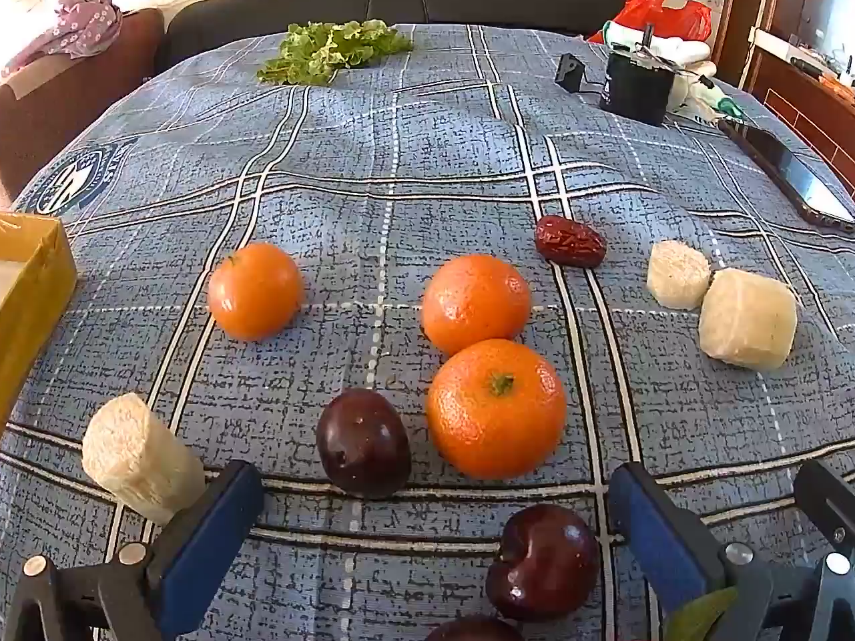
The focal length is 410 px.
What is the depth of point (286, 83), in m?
0.30
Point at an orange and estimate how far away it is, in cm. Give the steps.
Pixel: (496, 402)
Edge pixels: (427, 419), (565, 398)
Apparent size = √((565 - 427)² + (419 - 398)²) = 140 px
Actual size ≈ 3.6 cm
Depth = focal length × actual size / apparent size = 410 × 3.6 / 140 = 10.5 cm
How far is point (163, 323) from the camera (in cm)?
14.5
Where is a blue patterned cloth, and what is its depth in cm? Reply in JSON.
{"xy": [429, 155], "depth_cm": 20.9}
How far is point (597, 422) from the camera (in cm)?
12.2
